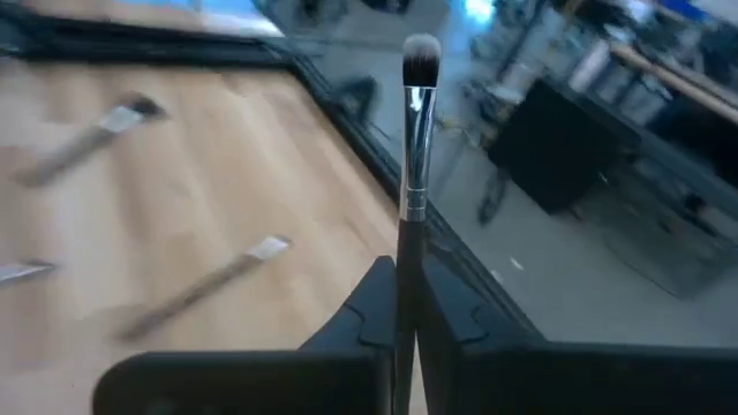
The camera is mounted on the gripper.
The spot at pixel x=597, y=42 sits 9 feet from the camera.
